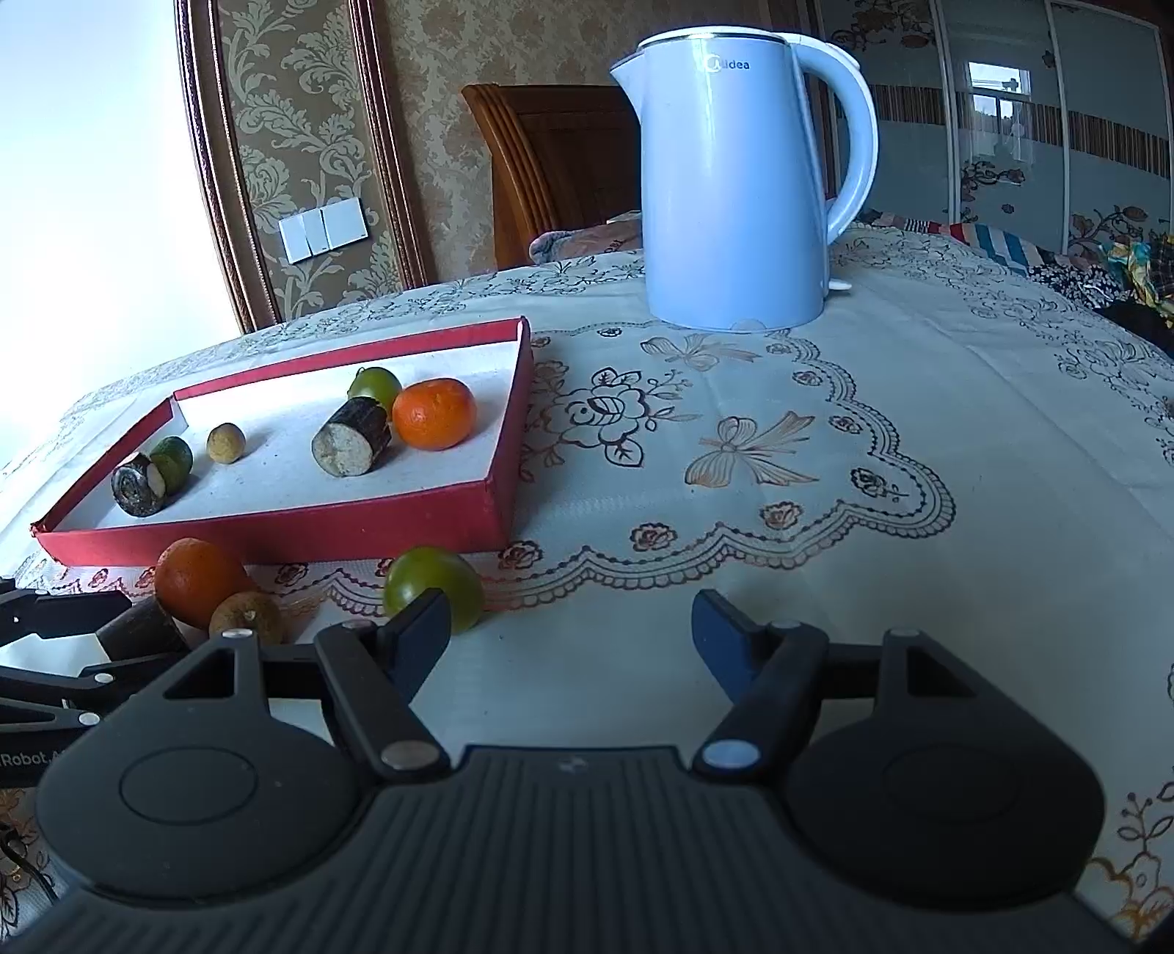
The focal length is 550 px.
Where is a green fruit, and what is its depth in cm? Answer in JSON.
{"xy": [422, 568], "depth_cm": 17.0}
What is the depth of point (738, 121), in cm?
31.0
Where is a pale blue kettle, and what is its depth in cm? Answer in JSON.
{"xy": [739, 223], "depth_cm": 34.8}
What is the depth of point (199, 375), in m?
0.522
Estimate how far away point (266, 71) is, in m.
0.698
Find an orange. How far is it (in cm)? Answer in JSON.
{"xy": [434, 415], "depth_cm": 26.9}
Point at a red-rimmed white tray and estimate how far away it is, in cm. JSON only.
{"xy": [323, 525], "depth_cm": 20.4}
